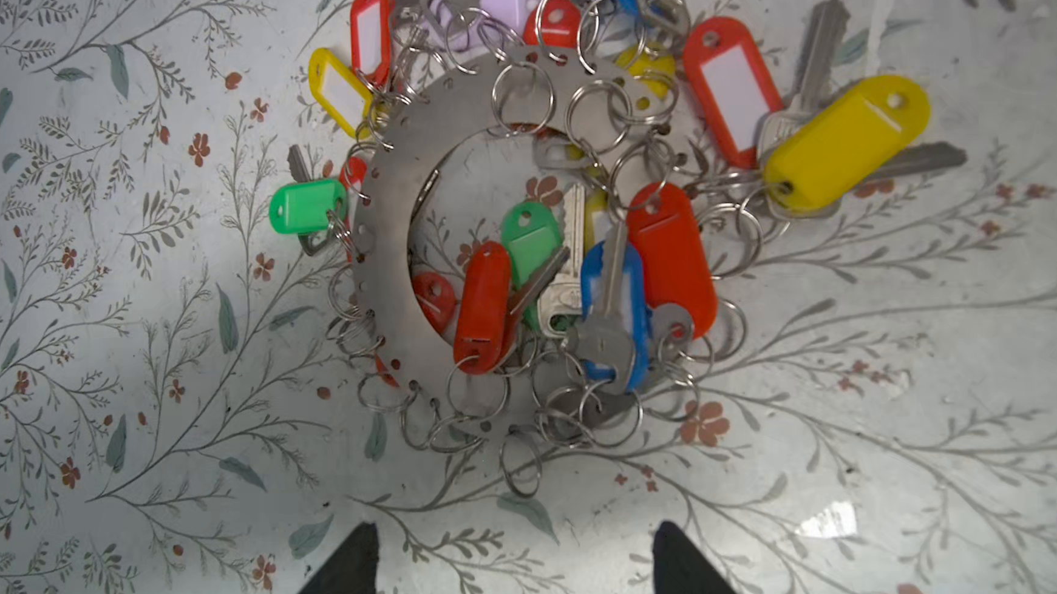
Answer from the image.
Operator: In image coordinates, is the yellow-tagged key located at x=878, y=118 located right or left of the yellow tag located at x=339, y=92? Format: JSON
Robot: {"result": "right"}
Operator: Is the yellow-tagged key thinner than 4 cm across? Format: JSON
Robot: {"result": true}
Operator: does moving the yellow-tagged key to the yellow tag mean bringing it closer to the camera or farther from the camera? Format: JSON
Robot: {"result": "farther"}
